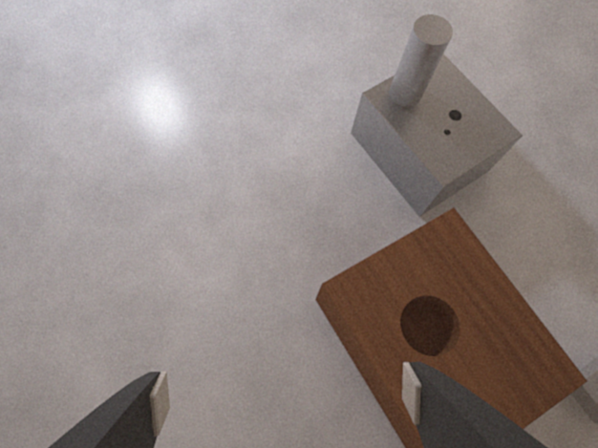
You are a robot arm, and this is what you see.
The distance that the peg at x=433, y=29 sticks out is 6.3 cm.
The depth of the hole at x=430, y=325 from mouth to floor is 2.7 cm.
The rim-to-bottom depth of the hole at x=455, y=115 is 0.8 cm.
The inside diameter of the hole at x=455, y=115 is 1.0 cm.
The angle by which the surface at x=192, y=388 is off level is 0 deg.
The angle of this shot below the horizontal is 68 deg.
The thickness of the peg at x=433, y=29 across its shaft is 2.5 cm.
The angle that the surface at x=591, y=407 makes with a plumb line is 1 deg.
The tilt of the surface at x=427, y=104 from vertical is 90 deg.
